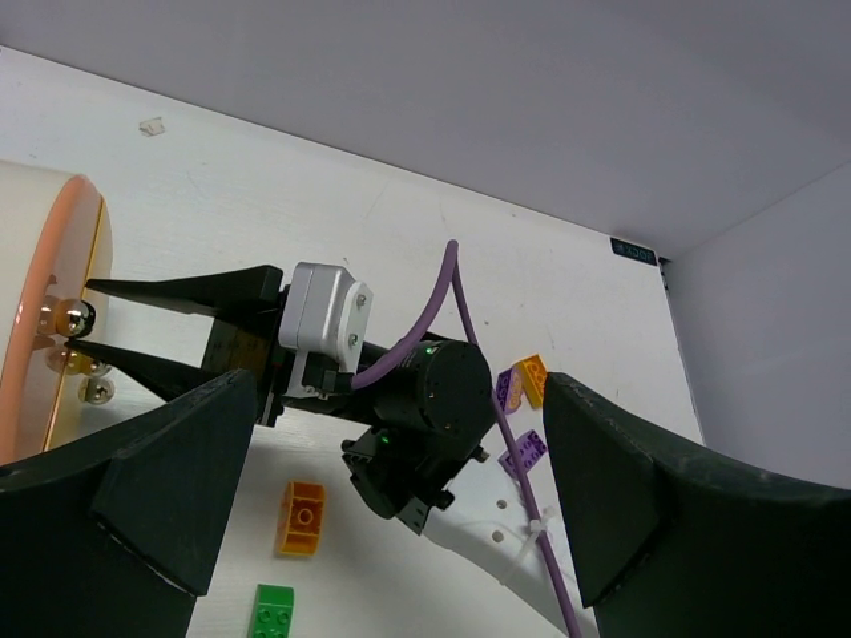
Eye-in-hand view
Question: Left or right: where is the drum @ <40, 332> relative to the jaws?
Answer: Left!

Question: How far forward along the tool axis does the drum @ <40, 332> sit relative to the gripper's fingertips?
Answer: Estimated 0.078m.

